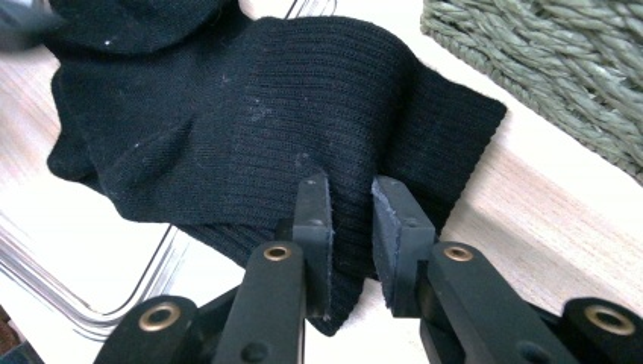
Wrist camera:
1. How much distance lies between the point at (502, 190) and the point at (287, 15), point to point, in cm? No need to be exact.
~10 centimetres
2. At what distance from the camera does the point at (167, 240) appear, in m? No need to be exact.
0.14 metres from the camera.
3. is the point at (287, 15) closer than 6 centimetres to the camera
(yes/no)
no
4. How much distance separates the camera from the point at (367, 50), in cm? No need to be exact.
9 centimetres from the camera.
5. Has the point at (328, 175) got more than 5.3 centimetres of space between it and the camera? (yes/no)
yes
